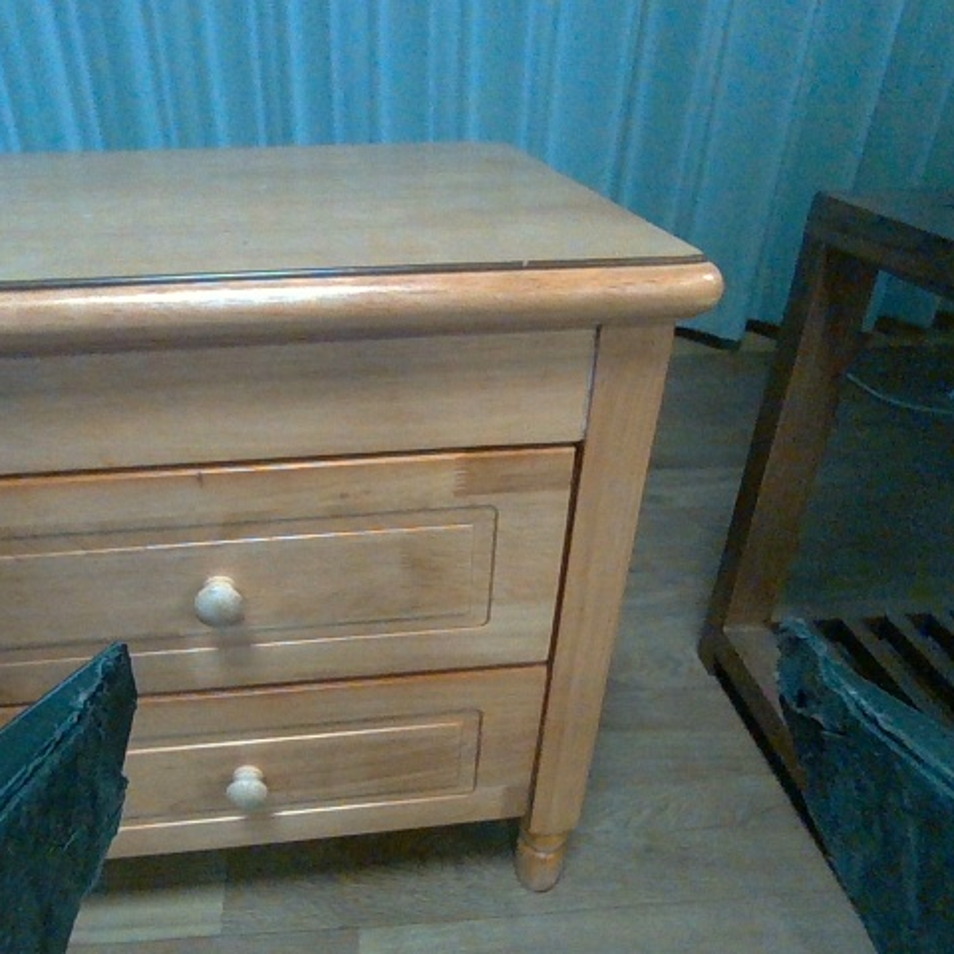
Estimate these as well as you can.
Projected onto the approach axis, the distance from the fingertips to the drawer located at 384,565 comes to 272 millimeters.
With respect to the gripper tips, the lateral displacement of the drawer located at 384,565 is 6 millimeters left.
